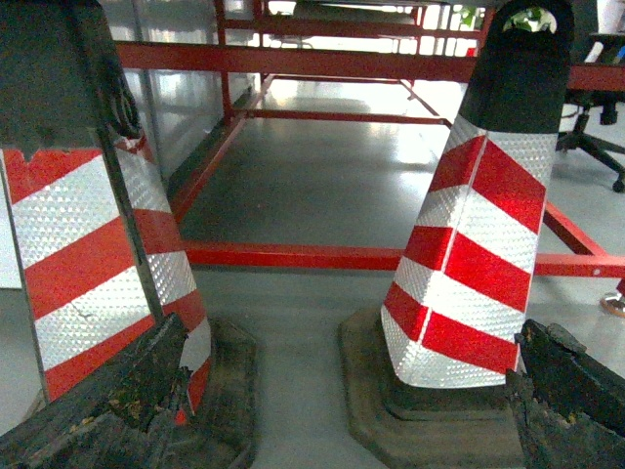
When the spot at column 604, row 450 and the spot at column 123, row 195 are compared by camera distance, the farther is the spot at column 123, row 195.
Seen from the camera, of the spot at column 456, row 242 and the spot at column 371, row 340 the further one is the spot at column 371, row 340.
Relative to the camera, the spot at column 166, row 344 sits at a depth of 4.0 inches.
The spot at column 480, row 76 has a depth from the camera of 19.7 inches.
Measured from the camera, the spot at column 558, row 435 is 3.3 inches away.
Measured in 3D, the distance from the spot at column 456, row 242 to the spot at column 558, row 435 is 18.8 inches.
